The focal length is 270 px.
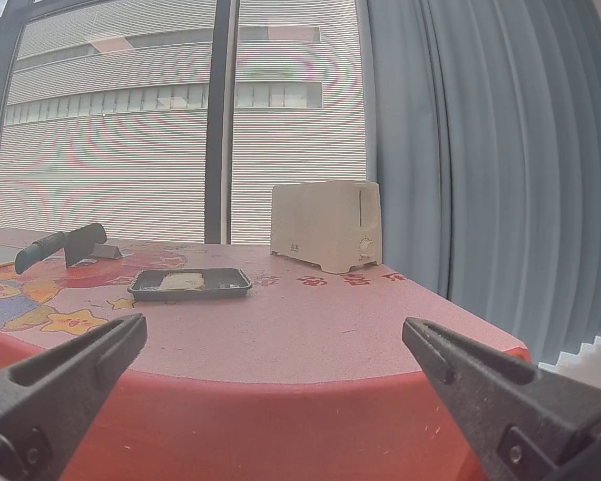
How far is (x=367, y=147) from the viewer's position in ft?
2.950

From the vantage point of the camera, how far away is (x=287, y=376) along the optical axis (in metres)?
0.192

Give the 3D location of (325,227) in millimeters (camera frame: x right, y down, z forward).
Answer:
(44, -22, 484)

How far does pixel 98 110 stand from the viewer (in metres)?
0.990

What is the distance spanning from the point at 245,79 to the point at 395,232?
2.752ft

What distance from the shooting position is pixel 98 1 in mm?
878

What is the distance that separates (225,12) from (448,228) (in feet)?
4.137

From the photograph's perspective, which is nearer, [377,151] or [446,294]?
[377,151]

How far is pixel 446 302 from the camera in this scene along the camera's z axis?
331 millimetres

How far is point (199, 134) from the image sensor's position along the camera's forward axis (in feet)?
3.398

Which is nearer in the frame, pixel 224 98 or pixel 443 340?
pixel 443 340

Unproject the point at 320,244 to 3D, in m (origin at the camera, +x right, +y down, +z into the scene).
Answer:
(0.036, 0.007, 0.497)

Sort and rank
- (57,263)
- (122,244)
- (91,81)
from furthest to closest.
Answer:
(91,81) → (122,244) → (57,263)

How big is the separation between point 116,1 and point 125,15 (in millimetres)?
135

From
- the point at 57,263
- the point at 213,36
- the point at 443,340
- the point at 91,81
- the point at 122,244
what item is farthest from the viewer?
the point at 91,81

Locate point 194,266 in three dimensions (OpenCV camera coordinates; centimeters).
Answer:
(-19.7, 5.3, 49.6)

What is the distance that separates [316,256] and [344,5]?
3.875 feet

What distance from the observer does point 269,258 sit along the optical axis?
59.5cm

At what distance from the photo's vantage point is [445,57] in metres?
0.851

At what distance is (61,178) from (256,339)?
1.415m

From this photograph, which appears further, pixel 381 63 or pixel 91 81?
pixel 91 81

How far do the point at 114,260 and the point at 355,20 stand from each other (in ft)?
3.982

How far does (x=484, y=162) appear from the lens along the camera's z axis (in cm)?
93.1
